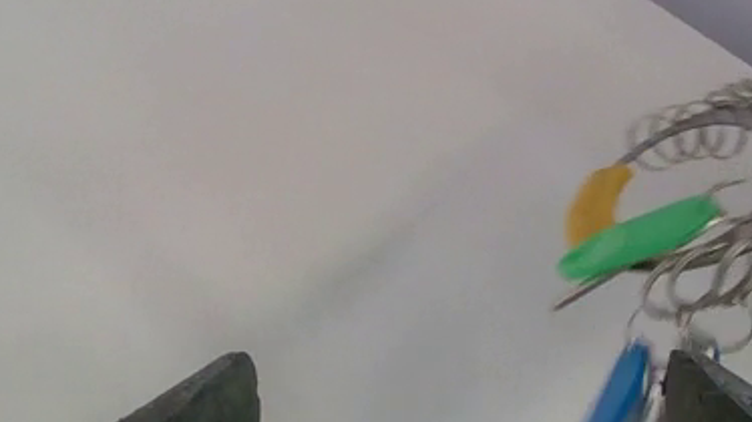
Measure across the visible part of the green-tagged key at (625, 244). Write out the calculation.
Physical size ≈ 4.4 cm
Opposite edges: (559, 270), (718, 209)
Apparent size = sqrt((718 - 559)^2 + (270 - 209)^2) = 170 px
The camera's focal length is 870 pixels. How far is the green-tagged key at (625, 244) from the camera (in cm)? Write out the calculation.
Depth = focal length * physical size / apparent size = 870 * 4.4 / 170 = 22.5 cm
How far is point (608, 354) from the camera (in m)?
0.442
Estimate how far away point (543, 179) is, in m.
0.521
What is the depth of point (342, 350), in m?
0.388
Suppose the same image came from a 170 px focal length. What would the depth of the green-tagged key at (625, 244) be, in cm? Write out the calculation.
Depth = focal length * physical size / apparent size = 170 * 4.4 / 170 = 4.4 cm
